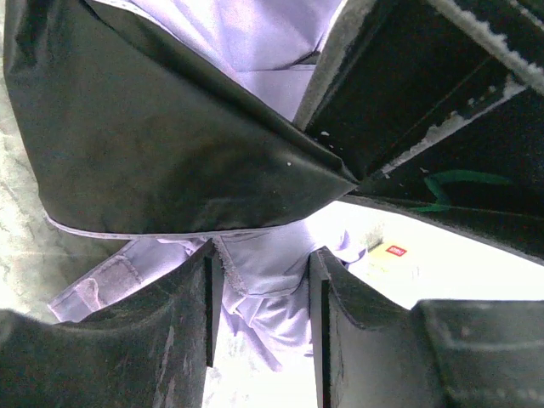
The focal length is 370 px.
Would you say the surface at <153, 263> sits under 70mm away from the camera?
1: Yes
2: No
2
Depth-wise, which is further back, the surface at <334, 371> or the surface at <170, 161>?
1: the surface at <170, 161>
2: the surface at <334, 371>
1
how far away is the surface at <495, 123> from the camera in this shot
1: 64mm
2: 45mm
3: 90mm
1
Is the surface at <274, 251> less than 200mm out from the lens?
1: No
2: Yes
2
